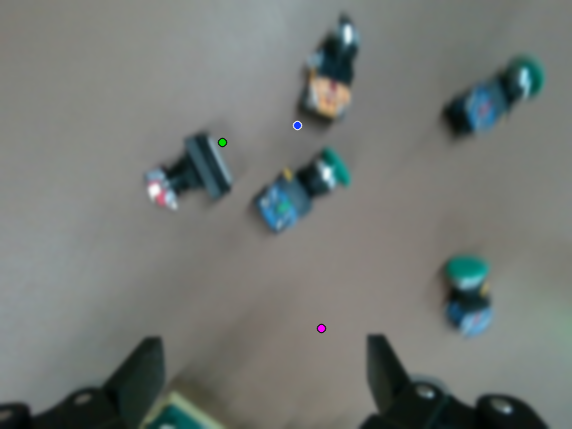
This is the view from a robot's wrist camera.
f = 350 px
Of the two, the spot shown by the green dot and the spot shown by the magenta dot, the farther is the spot shown by the magenta dot.
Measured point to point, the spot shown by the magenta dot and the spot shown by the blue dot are 0.197 metres apart.
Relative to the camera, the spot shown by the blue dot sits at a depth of 0.296 metres.
